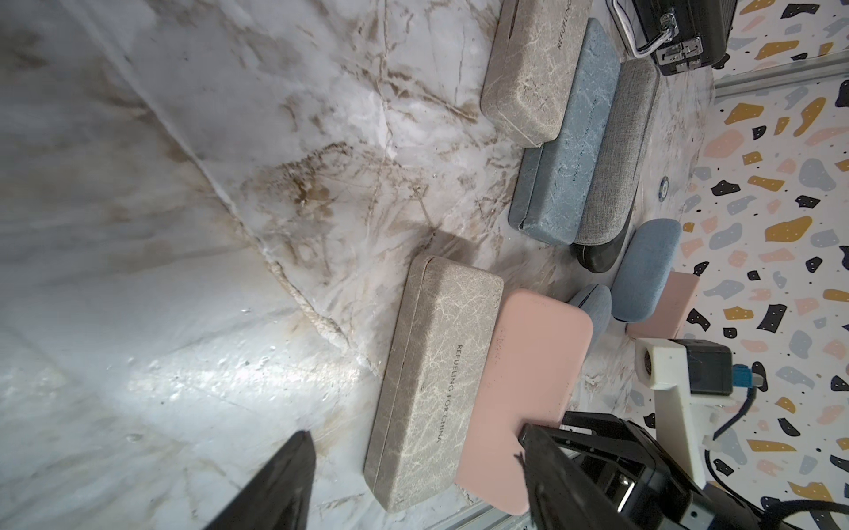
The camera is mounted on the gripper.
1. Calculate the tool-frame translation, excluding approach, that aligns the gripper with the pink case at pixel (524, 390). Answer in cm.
8.2 centimetres right / 9.2 centimetres down
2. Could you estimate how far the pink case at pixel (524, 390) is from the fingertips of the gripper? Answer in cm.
about 16.3 centimetres
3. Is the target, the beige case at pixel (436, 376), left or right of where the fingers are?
right
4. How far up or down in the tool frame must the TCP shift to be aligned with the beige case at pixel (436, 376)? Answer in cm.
5.3 centimetres down
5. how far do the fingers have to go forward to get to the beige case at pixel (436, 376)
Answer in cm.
about 8.0 centimetres
